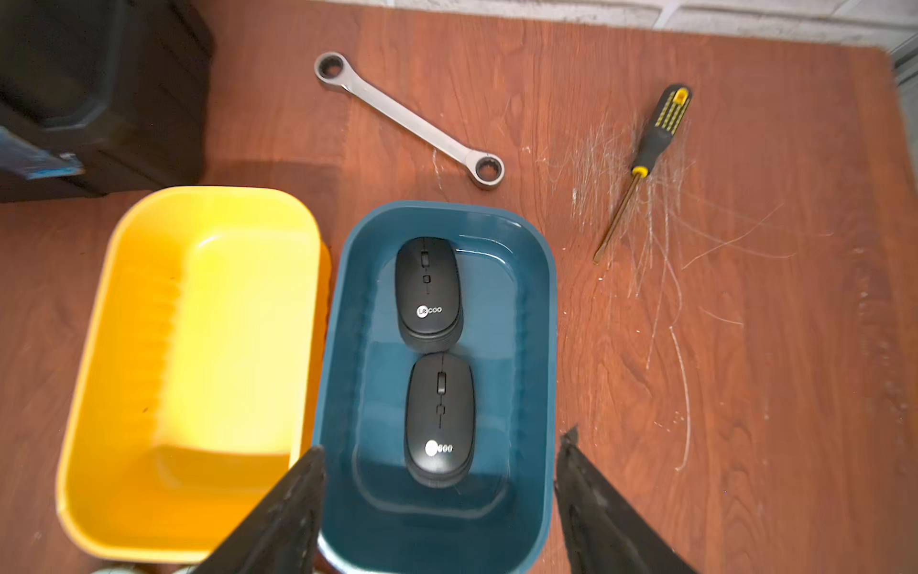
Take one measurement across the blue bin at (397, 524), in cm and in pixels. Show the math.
True size ≈ 16.6 cm
Edges: (321, 385), (555, 390)
Size in the image = √((555 − 321)² + (390 − 385)²) = 234 px
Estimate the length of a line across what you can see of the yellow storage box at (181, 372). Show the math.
True size ≈ 17.3 cm
Edges: (84, 351), (315, 401)
Size in the image = √((315 − 84)² + (401 − 351)²) = 236 px
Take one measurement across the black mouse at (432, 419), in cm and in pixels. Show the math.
True size ≈ 5.5 cm
Edges: (405, 418), (474, 421)
Size in the image = √((474 − 405)² + (421 − 418)²) = 69 px
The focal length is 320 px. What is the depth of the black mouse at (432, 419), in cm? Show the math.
Distance = focal length × true size ÷ size in the image = 320 × 5.5 ÷ 69 = 25.5 cm
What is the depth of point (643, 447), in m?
0.283
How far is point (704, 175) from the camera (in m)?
0.336
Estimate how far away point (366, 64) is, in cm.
36.1
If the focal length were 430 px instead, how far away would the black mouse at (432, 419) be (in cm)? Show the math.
Distance = focal length × true size ÷ size in the image = 430 × 5.5 ÷ 69 = 34.3 cm
